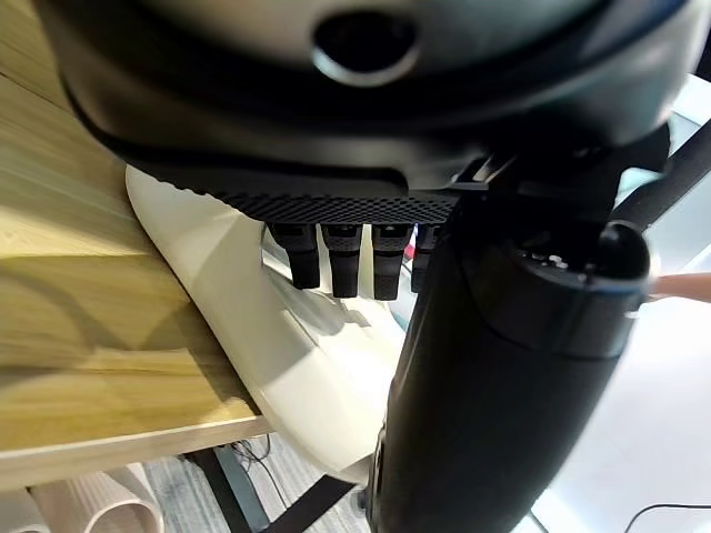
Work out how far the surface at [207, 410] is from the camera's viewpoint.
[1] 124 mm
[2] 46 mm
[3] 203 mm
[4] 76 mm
1
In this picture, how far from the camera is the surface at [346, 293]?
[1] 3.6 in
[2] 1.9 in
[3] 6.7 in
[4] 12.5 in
3
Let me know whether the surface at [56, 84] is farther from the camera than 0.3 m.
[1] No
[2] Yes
1
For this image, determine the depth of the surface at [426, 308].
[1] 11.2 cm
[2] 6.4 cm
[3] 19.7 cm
2
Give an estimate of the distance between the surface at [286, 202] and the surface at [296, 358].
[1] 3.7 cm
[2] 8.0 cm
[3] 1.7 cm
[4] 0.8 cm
2
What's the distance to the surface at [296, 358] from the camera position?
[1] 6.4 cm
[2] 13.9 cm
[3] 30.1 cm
2
